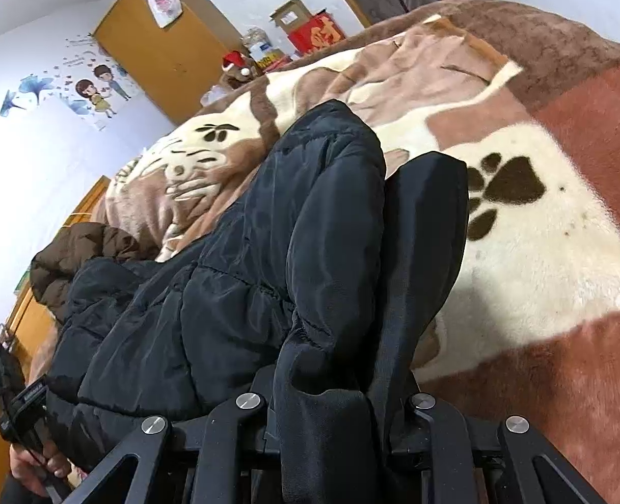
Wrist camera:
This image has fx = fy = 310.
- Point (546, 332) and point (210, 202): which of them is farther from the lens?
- point (210, 202)
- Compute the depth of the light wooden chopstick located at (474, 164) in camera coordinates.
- I can't tell, because I don't see any light wooden chopstick.
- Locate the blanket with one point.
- (563, 251)
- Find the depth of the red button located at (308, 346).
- I don't see the red button anywhere in the frame.
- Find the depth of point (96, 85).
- roughly 175.9 cm
